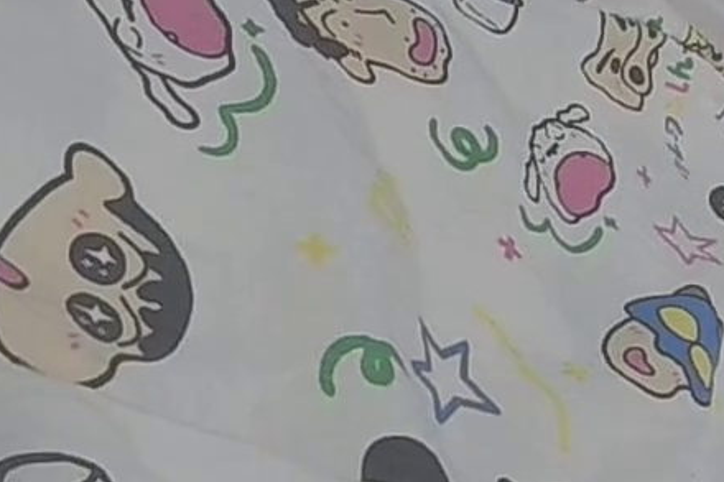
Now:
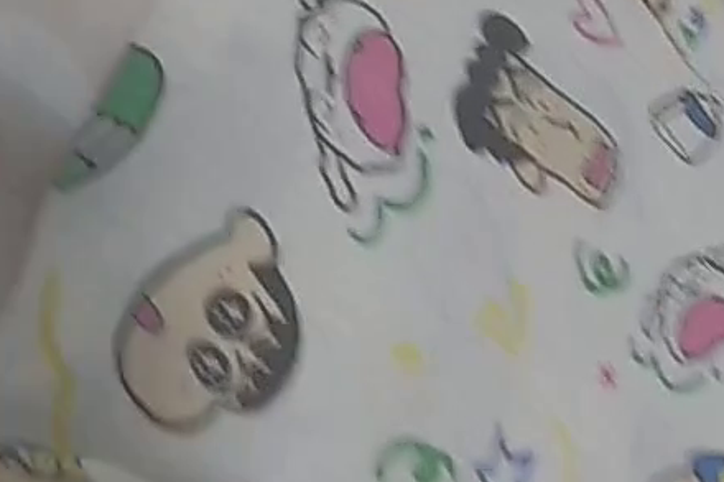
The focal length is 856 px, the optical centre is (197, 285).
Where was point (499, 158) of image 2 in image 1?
[324, 54]
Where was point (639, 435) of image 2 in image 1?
[561, 298]
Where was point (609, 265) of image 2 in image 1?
[472, 138]
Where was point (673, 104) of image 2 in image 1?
out of view
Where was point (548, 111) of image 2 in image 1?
[356, 2]
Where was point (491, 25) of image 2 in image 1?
out of view
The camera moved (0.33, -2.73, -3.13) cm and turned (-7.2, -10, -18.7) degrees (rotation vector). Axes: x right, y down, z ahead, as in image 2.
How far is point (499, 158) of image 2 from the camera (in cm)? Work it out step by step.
Match in image 1: (324, 54)
Lens distortion: too large to triangulate
Estimated depth ≈ 22.1 cm
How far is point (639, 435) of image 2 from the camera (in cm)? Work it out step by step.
Match in image 1: (561, 298)
Lens distortion: too large to triangulate
Estimated depth ≈ 22.9 cm
